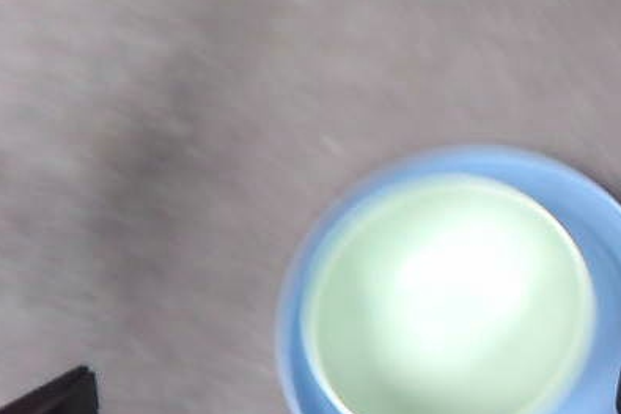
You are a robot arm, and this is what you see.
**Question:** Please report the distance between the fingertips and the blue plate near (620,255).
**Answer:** 0.281 meters

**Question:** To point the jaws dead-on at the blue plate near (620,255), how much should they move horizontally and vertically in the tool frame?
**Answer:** 0.136 meters right, then 0.080 meters down

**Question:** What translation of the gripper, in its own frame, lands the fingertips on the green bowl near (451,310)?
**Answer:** 0.053 meters right, then 0.120 meters down, then 0.247 meters forward

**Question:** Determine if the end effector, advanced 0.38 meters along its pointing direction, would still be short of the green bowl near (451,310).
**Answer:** No

